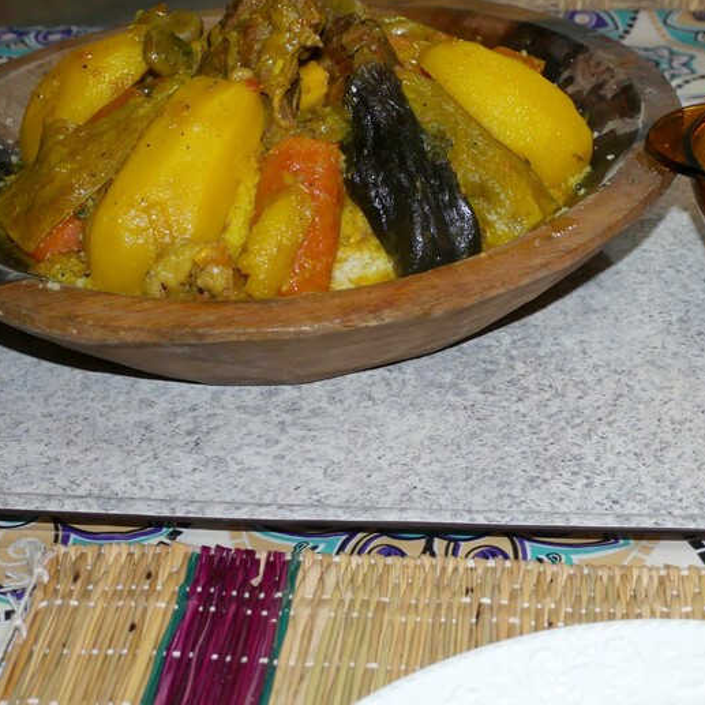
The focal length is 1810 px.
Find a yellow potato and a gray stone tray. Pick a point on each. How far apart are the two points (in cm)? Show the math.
Yellow potato: pixel (175, 180), depth ≈ 62.0 cm
Gray stone tray: pixel (514, 420), depth ≈ 62.3 cm
Gap in the image plane ≈ 14.3 cm
Depth gap = 62.3 - 62.0 = 0.3 cm
Distance = √(gap in the image plane² + depth gap²) = √(14.3² + 0.3²) = 14.3 cm
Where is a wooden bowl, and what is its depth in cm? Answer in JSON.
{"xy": [285, 323], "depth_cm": 57.0}
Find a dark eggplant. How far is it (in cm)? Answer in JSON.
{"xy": [402, 176], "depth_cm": 63.6}
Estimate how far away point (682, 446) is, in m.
0.61
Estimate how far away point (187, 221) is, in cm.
62.2
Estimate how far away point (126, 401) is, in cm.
64.1
